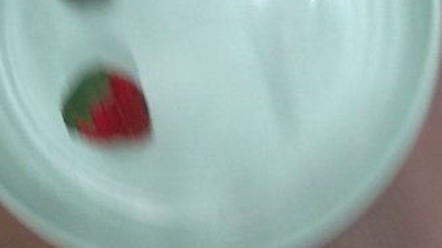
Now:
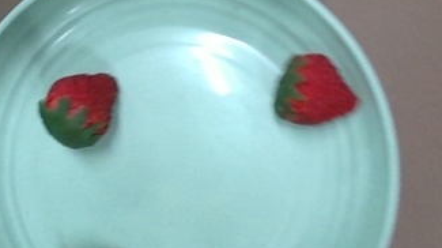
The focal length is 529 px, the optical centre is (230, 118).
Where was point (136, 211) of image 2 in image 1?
[140, 76]
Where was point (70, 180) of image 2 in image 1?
[65, 38]
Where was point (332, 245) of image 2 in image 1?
[359, 119]
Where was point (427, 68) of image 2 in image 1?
out of view
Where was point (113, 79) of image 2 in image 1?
out of view
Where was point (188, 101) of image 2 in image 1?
out of view
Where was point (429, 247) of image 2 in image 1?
out of view
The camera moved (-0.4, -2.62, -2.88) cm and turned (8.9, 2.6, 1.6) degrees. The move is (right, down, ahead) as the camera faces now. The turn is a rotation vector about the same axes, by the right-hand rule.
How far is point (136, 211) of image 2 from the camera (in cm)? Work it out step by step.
Match in image 1: (140, 76)
Lens distortion: small
Without the rotation = (140, 76) rotated by (-8.9, -2.6, -1.6) degrees = (115, 161)
Disparity in y = 161 - 211 = -50 px
Pixels from centre = 161 - 118 = 43 px
Depth = (focal length · move down - pixels from centre · move ahead) / disparity = (529 · (-2.62) - 43 · (-2.88)) / (-50) = (-1385.98 - (-123.84)) / (-50) = -1262.14 / (-50) = 25.2 cm
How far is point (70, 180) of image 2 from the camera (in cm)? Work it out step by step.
Match in image 1: (65, 38)
Lens distortion: small
Without the rotation = (65, 38) rotated by (-8.9, -2.6, -1.6) degrees = (39, 125)
Disparity in y = 125 - 180 = -55 px
Pixels from centre = 125 - 118 = 7 px
Depth = (focal length · move down - pixels from centre · move ahead) / disparity = (529 · (-2.62) - 7 · (-2.88)) / (-55) = (-1385.98 - (-20.16)) / (-55) = -1365.82 / (-55) = 24.8 cm
